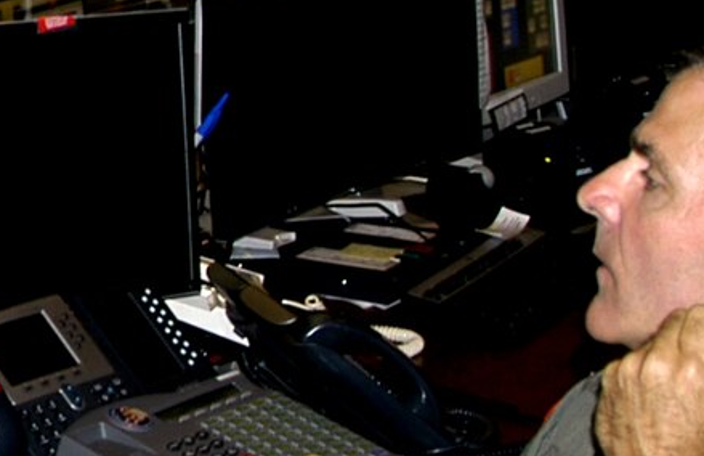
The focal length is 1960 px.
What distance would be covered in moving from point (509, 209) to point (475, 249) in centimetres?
26

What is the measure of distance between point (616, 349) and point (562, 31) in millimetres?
1172

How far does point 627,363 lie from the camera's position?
60.2 inches

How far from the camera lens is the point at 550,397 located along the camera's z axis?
261 cm

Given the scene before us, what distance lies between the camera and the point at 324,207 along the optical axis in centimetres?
338

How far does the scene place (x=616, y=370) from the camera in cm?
153

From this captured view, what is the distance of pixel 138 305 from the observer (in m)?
2.31

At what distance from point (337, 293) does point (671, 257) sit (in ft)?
4.22

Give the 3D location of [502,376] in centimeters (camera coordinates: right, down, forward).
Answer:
(21, 20, 269)

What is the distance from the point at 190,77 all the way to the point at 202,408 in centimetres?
63

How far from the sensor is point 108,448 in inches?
80.3

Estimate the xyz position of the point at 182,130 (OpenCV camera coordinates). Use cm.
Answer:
(-23, -13, 263)

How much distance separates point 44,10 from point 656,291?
2.30 m

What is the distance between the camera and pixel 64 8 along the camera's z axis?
12.5 feet

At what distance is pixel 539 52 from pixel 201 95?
1171mm

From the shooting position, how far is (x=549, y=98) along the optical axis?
150 inches

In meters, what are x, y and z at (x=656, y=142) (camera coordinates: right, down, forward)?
(0.26, -0.07, 1.69)

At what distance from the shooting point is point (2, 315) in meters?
2.19
